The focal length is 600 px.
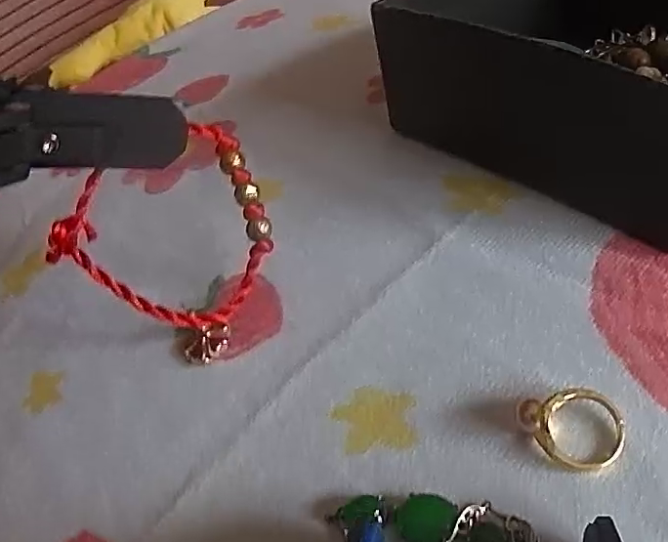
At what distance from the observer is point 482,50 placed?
6.88 inches

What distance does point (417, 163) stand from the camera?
221mm

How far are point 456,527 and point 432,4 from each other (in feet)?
0.62

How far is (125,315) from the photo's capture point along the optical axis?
0.652ft

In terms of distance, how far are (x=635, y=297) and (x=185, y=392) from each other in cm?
13.1

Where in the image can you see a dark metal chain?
(448, 536)

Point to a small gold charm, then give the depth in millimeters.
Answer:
(207,344), 173 millimeters

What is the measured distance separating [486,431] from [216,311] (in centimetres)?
9.0

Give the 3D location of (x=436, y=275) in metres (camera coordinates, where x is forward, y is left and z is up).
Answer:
(0.177, -0.030, -0.001)

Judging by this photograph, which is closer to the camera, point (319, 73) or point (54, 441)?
point (54, 441)

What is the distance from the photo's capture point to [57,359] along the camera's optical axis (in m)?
0.19

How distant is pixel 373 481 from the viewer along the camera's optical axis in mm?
134

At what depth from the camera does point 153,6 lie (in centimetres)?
61.4

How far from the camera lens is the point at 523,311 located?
0.524 ft

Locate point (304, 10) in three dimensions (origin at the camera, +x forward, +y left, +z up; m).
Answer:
(0.386, 0.029, 0.178)

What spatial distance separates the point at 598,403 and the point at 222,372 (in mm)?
103

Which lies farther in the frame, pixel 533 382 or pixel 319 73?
pixel 319 73

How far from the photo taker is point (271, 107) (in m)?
0.28

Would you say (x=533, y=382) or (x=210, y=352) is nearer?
(x=533, y=382)
